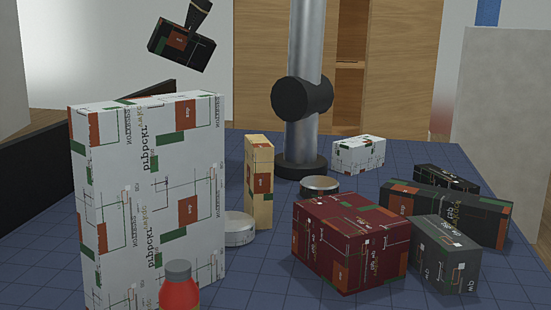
The distance between the lens and the bottle near (178, 287) is 56 cm.
The estimated distance from the can near (318, 186) to the box near (350, 242) is 36 cm.
Along the camera's viewing axis, the can near (318, 186) is 105 cm out.
